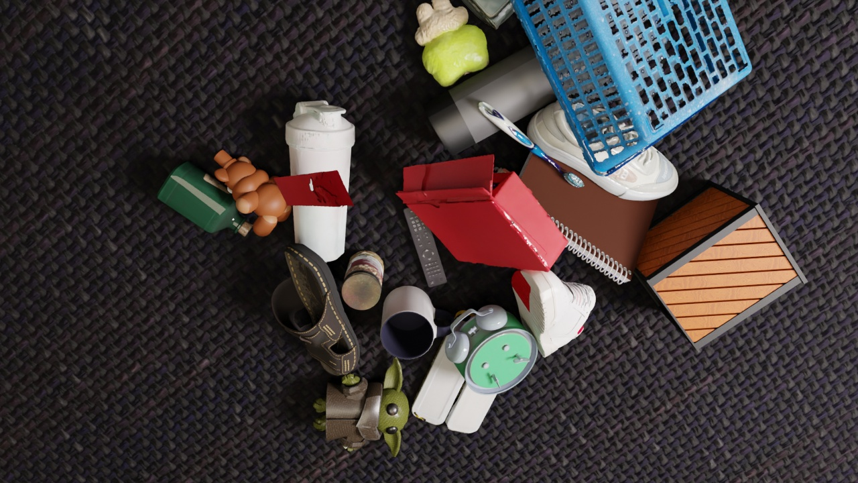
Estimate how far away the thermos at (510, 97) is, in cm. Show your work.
Edge pixels: (435, 131), (543, 72)
Real size across the line of sight ~ 16.9 cm
Size in the image = sqrt((543 - 435)**2 + (131 - 72)**2) = 123 px
Focal length ~ 620 px
Depth = focal length * real size / size in the image = 620 * 16.9 / 123 = 85.2 cm
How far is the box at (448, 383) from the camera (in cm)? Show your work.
Edge pixels: (444, 342), (412, 411)
Real size across the line of sight ~ 12.6 cm
Size in the image = sqrt((444 - 412)**2 + (411 - 342)**2) = 76 px
Depth = focal length * real size / size in the image = 620 * 12.6 / 76 = 102.8 cm
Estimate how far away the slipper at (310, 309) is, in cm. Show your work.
Edge pixels: (288, 246), (338, 375)
Real size across the line of sight ~ 20.2 cm
Size in the image = sqrt((338 - 288)**2 + (375 - 246)**2) = 138 px
Depth = focal length * real size / size in the image = 620 * 20.2 / 138 = 90.8 cm
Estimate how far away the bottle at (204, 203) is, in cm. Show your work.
Edge pixels: (168, 175), (250, 231)
Real size across the line of sight ~ 14.4 cm
Size in the image = sqrt((250 - 168)**2 + (231 - 175)**2) = 99 px
Depth = focal length * real size / size in the image = 620 * 14.4 / 99 = 90.2 cm
